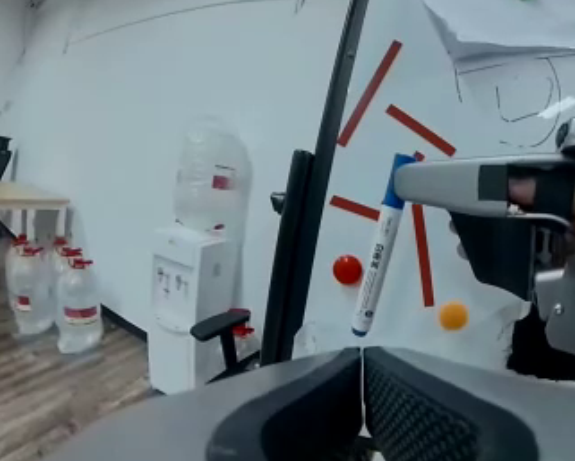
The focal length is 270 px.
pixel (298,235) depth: 11.1 in.
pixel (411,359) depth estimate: 3.5 in.
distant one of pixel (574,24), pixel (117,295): Pixel (117,295).
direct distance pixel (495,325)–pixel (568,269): 6.5 in.
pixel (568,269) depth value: 3.4 in.
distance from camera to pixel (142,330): 67.9 in.
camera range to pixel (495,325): 8.4 in.
